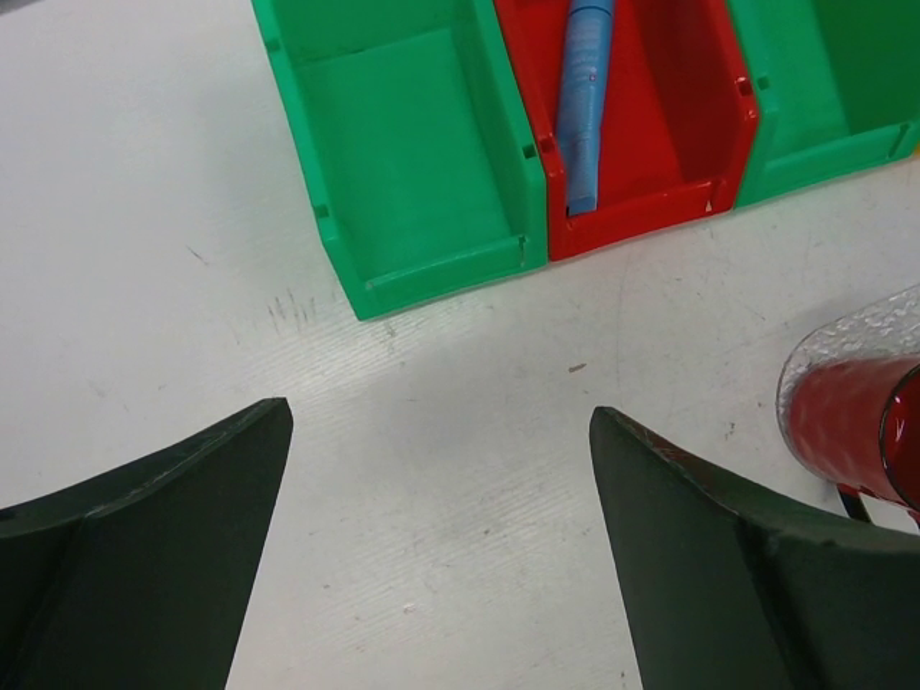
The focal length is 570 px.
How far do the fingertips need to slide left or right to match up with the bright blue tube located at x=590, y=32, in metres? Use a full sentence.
The left/right displacement of the bright blue tube located at x=590, y=32 relative to the tool tip is 0.082 m right.

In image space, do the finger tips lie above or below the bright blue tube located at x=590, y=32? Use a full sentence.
In the image, the finger tips are below the bright blue tube located at x=590, y=32.

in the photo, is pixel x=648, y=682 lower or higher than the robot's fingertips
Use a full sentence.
Pixel x=648, y=682 is lower in the photo.

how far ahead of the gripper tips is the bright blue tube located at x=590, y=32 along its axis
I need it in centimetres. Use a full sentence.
The along-axis distance from the fingertips to the bright blue tube located at x=590, y=32 works out to 28.6 cm.

